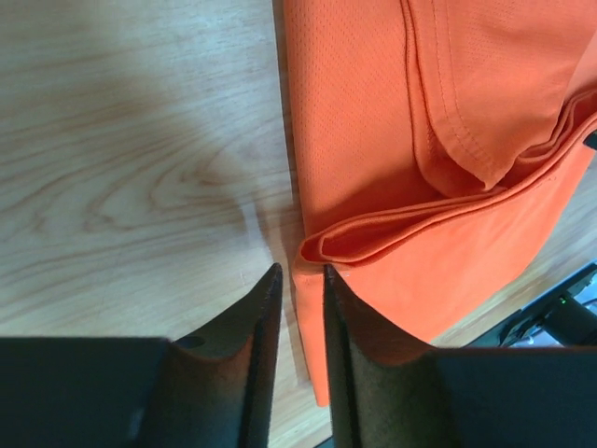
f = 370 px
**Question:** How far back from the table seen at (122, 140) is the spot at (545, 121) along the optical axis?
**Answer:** 0.073m

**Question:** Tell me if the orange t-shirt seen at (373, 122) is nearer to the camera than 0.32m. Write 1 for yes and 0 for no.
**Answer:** 1

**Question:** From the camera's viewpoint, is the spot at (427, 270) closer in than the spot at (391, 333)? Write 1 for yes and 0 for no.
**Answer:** 0

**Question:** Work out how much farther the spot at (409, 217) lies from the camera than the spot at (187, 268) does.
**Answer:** 0.027m

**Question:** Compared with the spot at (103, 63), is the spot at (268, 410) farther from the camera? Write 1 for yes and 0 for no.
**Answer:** 1

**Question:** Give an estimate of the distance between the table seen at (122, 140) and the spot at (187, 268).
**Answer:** 0.059m

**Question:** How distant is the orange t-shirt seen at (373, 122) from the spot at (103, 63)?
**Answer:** 0.094m

